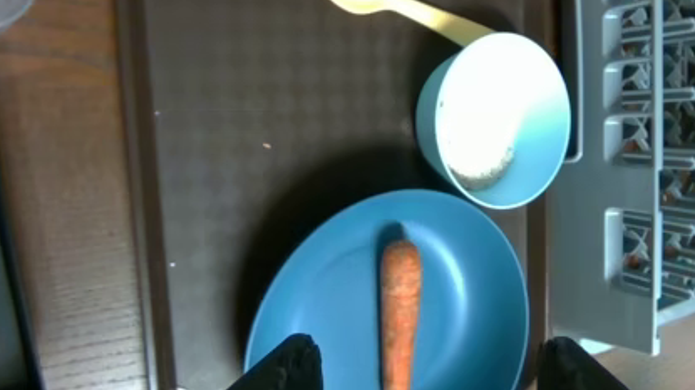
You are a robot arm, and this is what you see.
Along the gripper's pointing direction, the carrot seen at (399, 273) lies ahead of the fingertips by 223 mm.
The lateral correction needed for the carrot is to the left.
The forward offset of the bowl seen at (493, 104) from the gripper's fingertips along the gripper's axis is 320 mm.
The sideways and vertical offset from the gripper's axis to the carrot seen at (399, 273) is 18 mm left and 145 mm down.
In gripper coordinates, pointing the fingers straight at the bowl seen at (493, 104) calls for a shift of 49 mm right and 61 mm down.
